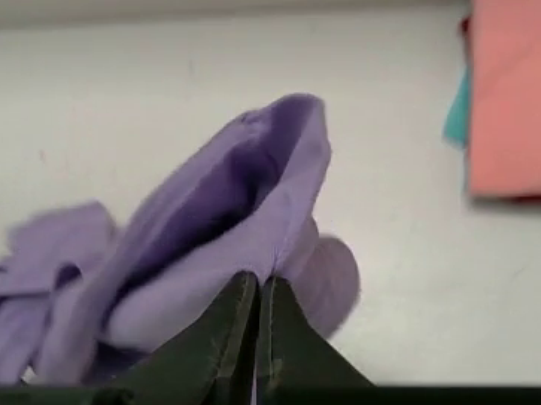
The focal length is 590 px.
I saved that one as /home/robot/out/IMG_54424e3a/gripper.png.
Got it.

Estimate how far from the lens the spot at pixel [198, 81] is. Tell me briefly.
About 611 mm.
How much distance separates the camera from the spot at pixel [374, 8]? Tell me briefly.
602 mm or so.
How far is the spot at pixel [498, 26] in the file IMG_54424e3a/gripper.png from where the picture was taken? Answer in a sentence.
I'd estimate 502 mm.
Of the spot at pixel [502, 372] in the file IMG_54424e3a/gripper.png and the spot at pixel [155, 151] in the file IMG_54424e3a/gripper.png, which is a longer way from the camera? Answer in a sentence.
The more distant is the spot at pixel [155, 151] in the file IMG_54424e3a/gripper.png.
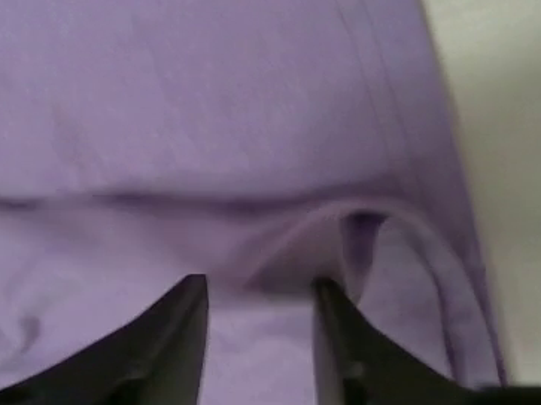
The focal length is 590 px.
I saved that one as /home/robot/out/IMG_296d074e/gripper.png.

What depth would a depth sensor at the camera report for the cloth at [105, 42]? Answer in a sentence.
I'd say 189 mm.
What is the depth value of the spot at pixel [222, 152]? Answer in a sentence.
The depth is 196 mm.
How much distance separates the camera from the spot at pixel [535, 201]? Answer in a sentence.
The camera is 168 mm from the spot at pixel [535, 201].
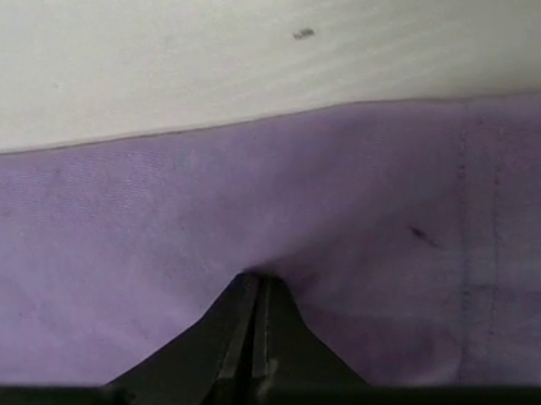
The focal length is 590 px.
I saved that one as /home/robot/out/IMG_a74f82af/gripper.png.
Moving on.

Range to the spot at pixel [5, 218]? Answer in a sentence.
The spot at pixel [5, 218] sits about 154 mm away.
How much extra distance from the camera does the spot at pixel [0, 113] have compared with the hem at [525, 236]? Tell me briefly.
About 20 mm further away.
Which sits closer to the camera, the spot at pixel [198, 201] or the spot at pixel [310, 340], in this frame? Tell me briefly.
the spot at pixel [310, 340]
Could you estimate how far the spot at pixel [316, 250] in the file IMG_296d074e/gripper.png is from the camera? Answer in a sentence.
It's roughly 193 mm from the lens.
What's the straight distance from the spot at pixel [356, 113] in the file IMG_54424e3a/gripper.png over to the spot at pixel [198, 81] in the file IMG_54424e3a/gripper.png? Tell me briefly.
Looks like 170 mm.
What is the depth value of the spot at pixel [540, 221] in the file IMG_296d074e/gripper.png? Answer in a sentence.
It's roughly 171 mm from the lens.
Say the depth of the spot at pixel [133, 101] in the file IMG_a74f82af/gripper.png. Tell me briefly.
Close to 133 mm.
